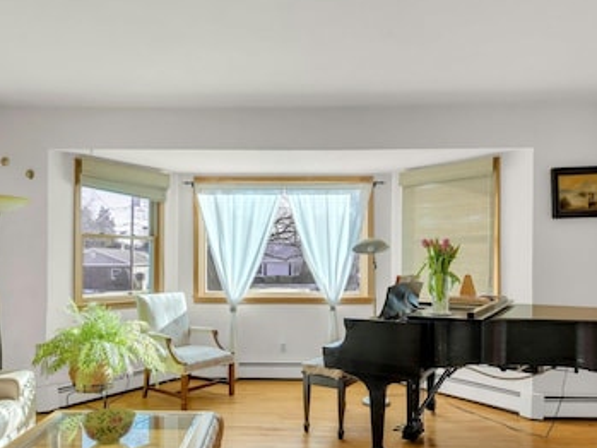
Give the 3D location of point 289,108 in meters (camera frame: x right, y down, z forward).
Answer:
(-0.09, -0.97, 4.49)

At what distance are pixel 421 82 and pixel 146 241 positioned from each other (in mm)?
3170

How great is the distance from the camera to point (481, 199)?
4.88 m

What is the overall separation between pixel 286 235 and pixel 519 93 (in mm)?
2683

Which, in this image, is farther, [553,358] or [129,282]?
[129,282]

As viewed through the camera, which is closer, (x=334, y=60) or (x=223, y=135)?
(x=334, y=60)

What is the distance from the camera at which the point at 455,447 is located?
141 inches

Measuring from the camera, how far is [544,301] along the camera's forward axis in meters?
4.36

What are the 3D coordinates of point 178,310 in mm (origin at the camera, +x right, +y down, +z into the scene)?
(-1199, 867, 5041)

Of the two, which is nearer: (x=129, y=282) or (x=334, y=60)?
(x=334, y=60)

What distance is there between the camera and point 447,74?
377 centimetres

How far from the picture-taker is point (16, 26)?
2883 mm

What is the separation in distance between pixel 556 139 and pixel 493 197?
0.67m

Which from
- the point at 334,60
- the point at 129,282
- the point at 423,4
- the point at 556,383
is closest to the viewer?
the point at 423,4

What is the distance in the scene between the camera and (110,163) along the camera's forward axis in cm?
486

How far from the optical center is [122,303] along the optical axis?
16.3 ft

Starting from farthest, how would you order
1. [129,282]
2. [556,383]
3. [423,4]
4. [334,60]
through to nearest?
[129,282]
[556,383]
[334,60]
[423,4]

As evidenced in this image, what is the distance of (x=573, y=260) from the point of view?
4.43 meters

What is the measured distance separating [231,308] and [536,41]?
3655 mm

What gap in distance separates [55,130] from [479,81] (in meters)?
3.41

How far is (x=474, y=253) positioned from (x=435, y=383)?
1454 mm

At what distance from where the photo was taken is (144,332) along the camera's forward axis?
179 inches

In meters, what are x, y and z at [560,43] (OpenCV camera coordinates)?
(1.55, -1.06, 3.31)
